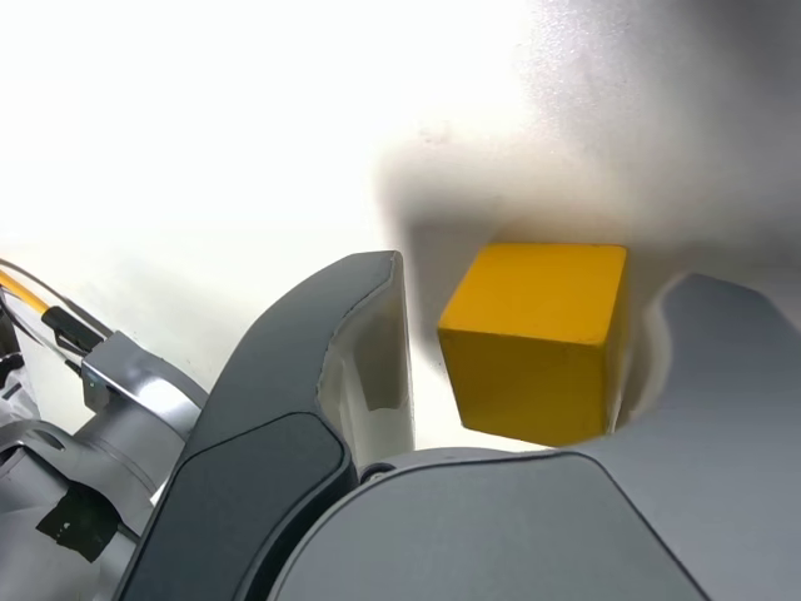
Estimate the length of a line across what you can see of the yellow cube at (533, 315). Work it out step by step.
Physical size ~ 5.3 cm
Endpoints: (533, 244), (533, 441)
Size in pixels = 441 - 244 = 197 px
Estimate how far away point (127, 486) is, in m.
0.298
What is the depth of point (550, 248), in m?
0.136
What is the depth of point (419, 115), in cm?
13.3
